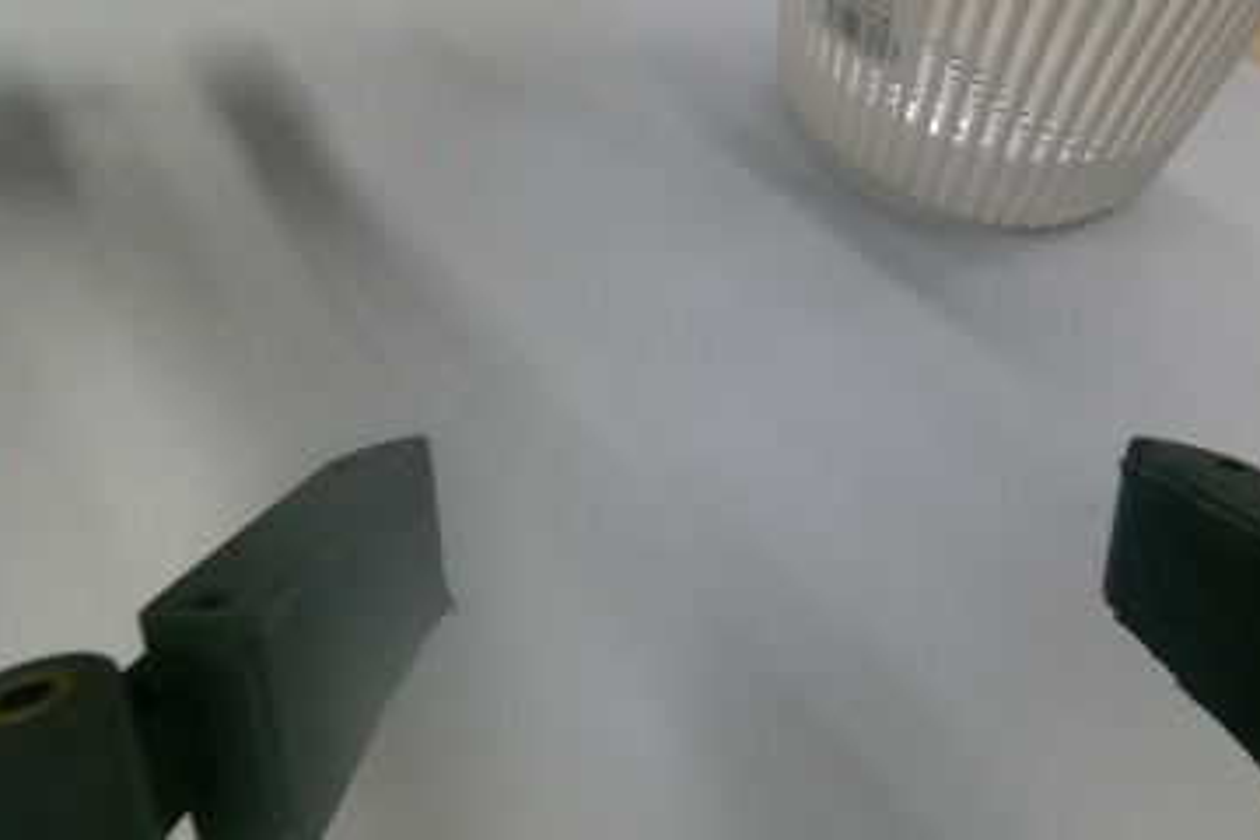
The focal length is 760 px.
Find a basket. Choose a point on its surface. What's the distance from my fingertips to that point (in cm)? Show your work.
Where the fingertips would meet: at (766, 462), depth ≈ 11.2 cm
Basket: at (1016, 96), depth ≈ 20.7 cm
Forward = object depth - fingertip depth = 20.7 - 11.2 = 9.5 cm
Right of the fingertips ≈ 7.6 cm
Down from the fingertips ≈ -9.5 cm
Straight-line distance = √(forward² + right² + down²) = √(9.5² + 7.6² + (-9.5)²) = 15.4 cm
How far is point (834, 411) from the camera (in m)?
0.210
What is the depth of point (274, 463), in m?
0.197
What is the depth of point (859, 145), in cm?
25.1
